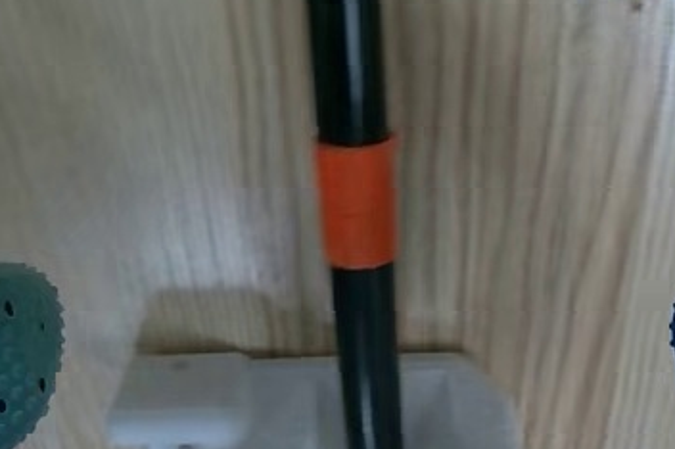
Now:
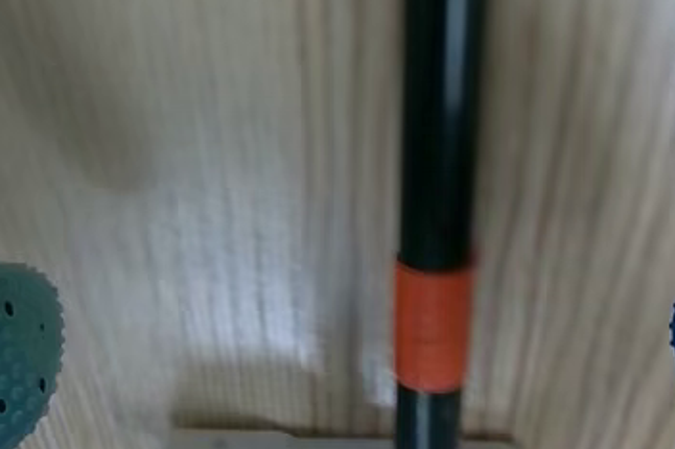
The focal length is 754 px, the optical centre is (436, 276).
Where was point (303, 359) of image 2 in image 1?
[254, 279]
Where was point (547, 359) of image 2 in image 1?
[486, 263]
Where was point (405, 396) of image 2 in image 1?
[339, 278]
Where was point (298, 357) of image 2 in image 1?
[249, 277]
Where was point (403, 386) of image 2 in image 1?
[336, 268]
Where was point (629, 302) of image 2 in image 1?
[557, 198]
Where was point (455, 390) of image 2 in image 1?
[386, 264]
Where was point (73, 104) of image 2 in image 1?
[14, 30]
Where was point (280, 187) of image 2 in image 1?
[215, 101]
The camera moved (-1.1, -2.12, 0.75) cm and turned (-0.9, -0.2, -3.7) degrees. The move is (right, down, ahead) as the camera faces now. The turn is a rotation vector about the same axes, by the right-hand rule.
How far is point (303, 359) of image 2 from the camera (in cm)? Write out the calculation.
Same point in image 1: (254, 279)
Lens distortion: small
With the camera's turn undone = (254, 279) rotated by (0.9, 0.2, 3.7) degrees = (257, 256)
Parallax in y = 256 - 359 = -103 px
Pixels from centre = 256 - 276 = -20 px
Depth = (focal length · move down - pixels from centre · move ahead) / parallax = (754 · (-2.12) - (-20) · 0.75) / (-103) = (-1598.48 - (-15)) / (-103) = -1583.48 / (-103) = 15.4 cm
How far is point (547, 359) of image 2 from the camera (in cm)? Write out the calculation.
Same point in image 1: (486, 263)
Lens distortion: small
With the camera's turn undone = (486, 263) rotated by (0.9, 0.2, 3.7) degrees = (490, 254)
Parallax in y = 254 - 359 = -105 px
Pixels from centre = 254 - 276 = -22 px
Depth = (focal length · move down - pixels from centre · move ahead) / parallax = (754 · (-2.12) - (-22) · 0.75) / (-105) = (-1598.48 - (-16.5)) / (-105) = -1581.98 / (-105) = 15.1 cm
